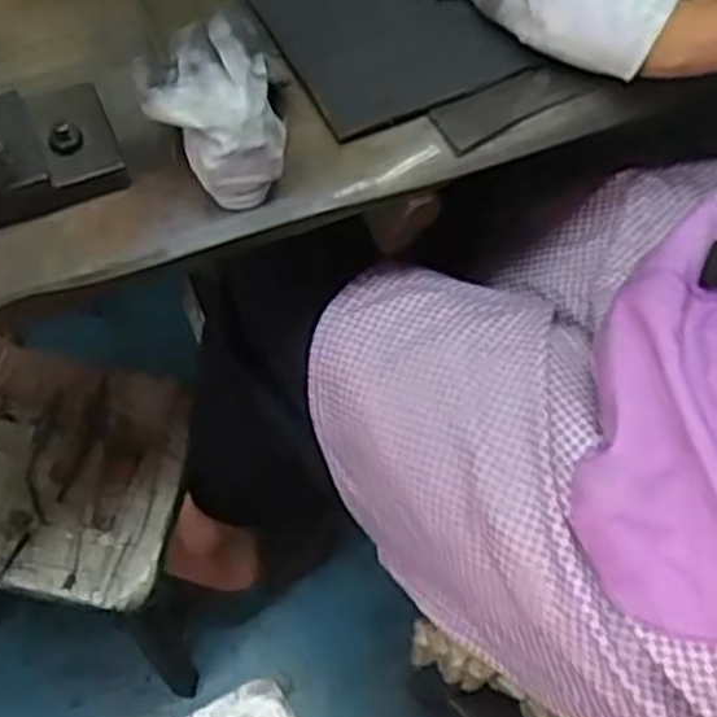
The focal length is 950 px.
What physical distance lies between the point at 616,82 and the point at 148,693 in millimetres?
901

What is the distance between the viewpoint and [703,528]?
17.14 inches

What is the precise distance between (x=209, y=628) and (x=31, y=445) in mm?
419

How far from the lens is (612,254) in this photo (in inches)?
23.70

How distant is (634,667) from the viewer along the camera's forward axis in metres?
0.451

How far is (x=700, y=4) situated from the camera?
0.518 metres

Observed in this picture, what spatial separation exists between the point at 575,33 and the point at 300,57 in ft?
0.784

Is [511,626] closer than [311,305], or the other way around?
[511,626]

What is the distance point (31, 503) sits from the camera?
2.720 ft

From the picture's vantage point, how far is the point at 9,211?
1.577 feet

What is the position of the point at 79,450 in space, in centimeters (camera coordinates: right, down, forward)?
(-26.0, 8.6, 86.6)

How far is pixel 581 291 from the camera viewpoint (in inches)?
25.58

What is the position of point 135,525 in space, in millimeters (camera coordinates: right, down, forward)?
(-197, 147, 826)

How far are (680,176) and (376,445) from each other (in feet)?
0.875

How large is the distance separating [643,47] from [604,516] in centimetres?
25.5

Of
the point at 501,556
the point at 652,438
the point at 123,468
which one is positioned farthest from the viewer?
the point at 123,468

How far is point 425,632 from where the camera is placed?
2.072 feet

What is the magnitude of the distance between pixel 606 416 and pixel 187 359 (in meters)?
0.525

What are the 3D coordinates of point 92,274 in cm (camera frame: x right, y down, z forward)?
(-13.8, -4.3, 47.7)

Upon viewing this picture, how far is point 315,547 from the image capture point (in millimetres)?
1147

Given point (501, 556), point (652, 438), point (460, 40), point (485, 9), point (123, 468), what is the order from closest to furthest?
1. point (652, 438)
2. point (501, 556)
3. point (485, 9)
4. point (460, 40)
5. point (123, 468)

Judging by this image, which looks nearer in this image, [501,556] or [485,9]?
[501,556]

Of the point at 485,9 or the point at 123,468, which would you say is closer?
the point at 485,9
